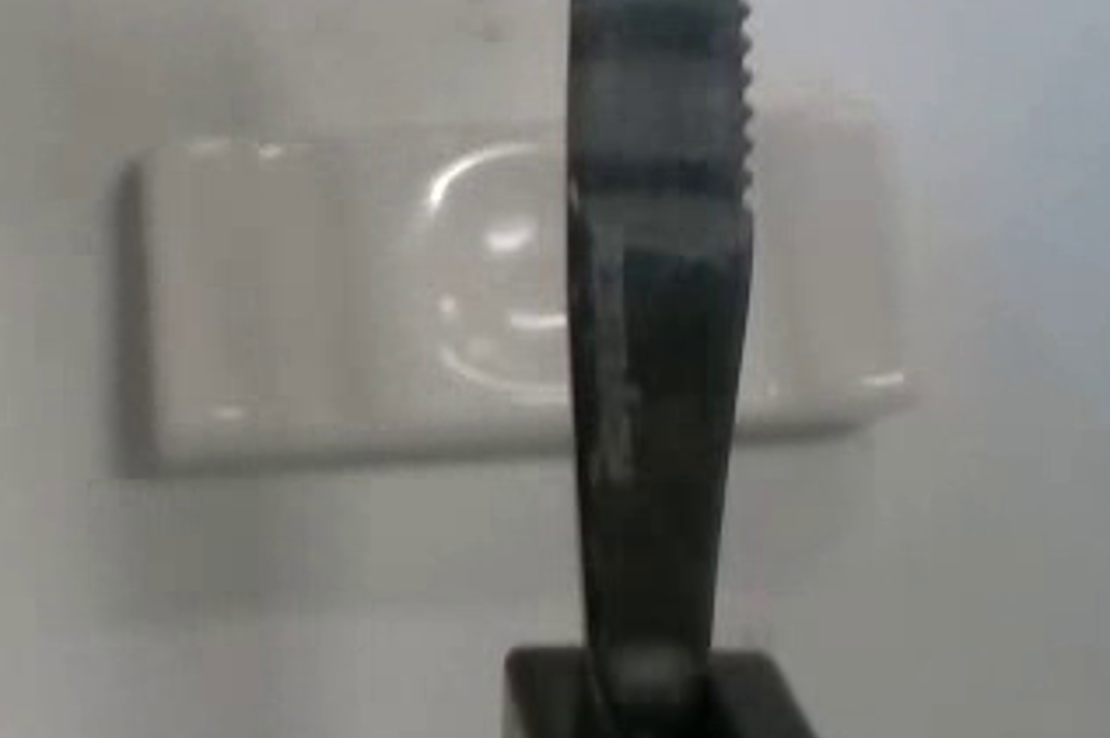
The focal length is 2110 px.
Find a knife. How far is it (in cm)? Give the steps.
Location: (660, 22)
Edge pixels: (569, 139), (747, 139)
Span in pixels = 747 - 569 = 178 px
True span ≈ 1.4 cm
Depth = focal length · true span / span in pixels = 2110 · 1.4 / 178 = 16.6 cm
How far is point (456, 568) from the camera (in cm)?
28.3
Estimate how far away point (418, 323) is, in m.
0.270
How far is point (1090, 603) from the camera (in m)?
0.292
